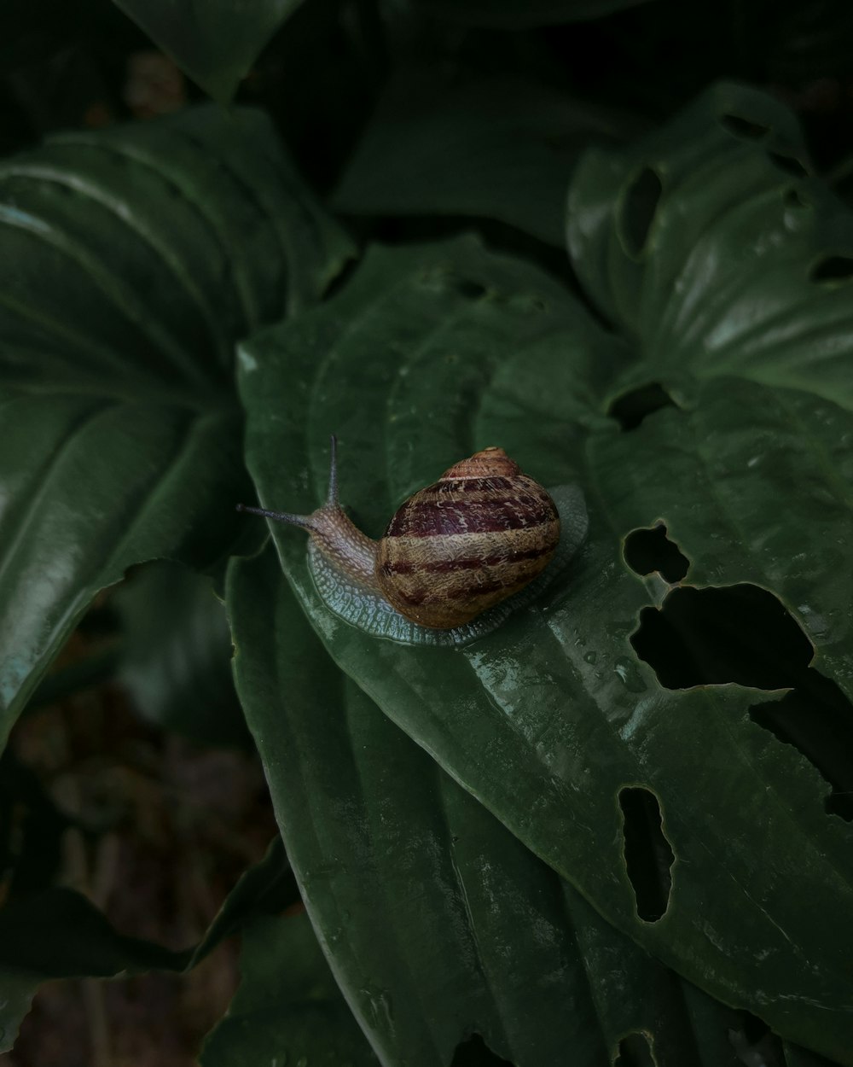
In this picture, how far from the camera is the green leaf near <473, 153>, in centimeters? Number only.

25.9

